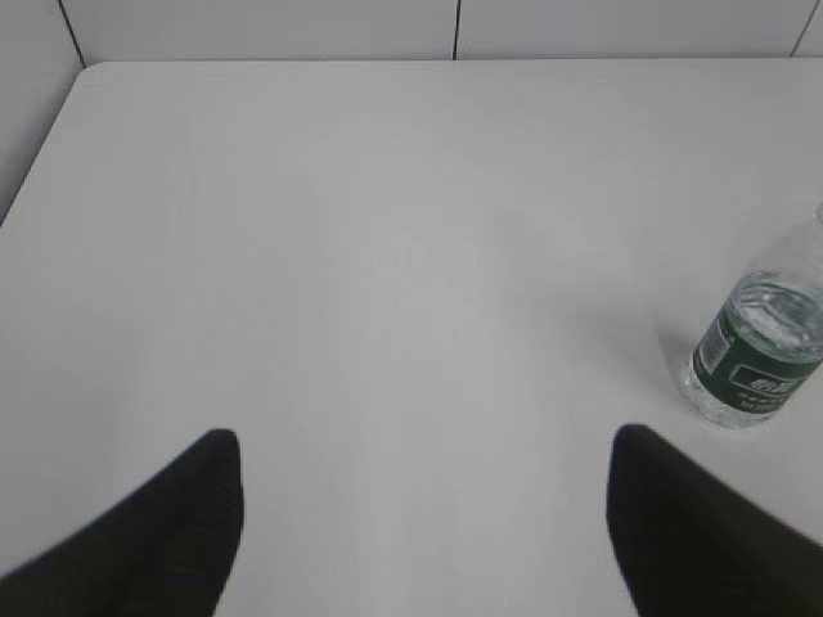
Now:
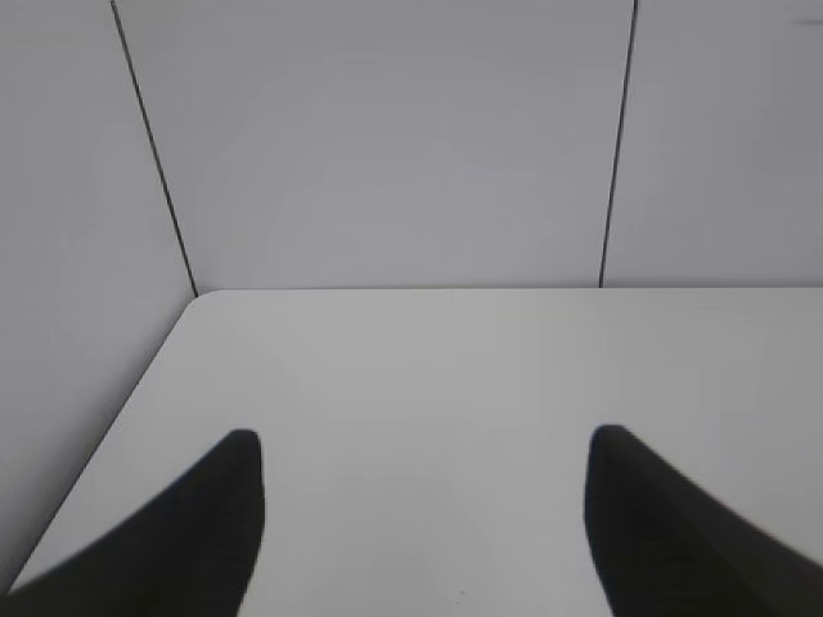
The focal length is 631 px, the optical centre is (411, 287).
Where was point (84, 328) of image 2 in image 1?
out of view
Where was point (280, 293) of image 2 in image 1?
[167, 63]
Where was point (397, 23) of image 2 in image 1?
out of view
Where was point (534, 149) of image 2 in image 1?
out of view
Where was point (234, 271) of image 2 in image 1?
[119, 40]
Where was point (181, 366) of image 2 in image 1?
[83, 125]
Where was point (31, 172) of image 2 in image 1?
out of view
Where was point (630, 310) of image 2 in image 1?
[477, 78]
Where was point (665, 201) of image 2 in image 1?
out of view
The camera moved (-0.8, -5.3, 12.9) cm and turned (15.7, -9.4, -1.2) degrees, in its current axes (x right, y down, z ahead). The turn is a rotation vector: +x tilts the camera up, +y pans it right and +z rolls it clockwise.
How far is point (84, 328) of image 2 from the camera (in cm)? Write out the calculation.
Same point in image 1: out of view, so can't triangulate
Estimated depth: about 51.0 cm
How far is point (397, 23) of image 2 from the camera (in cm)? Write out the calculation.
Same point in image 1: out of view, so can't triangulate
Estimated depth: about 50.5 cm
